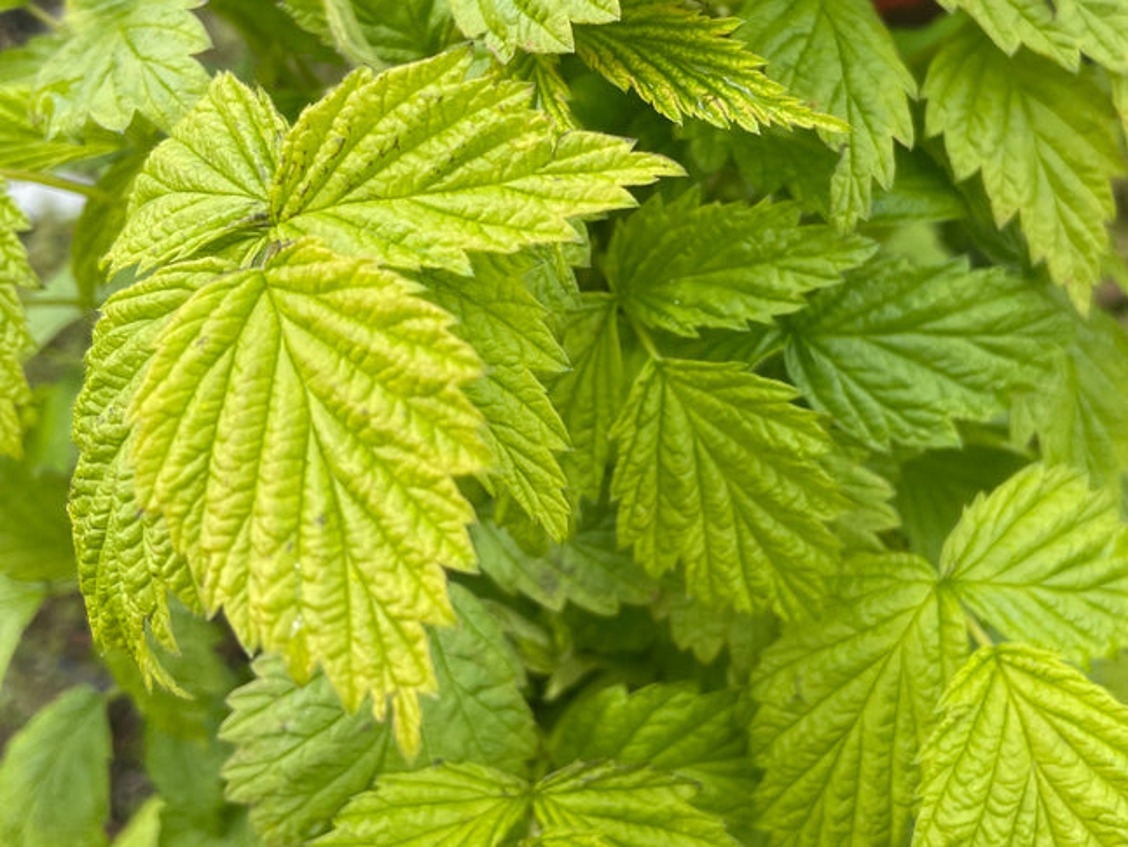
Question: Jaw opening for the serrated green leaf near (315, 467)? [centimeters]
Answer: It measures about 4.6 centimeters.

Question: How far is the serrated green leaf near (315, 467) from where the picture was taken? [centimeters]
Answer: Around 25.1 centimeters.

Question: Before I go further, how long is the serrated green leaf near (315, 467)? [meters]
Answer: It measures roughly 0.068 meters.

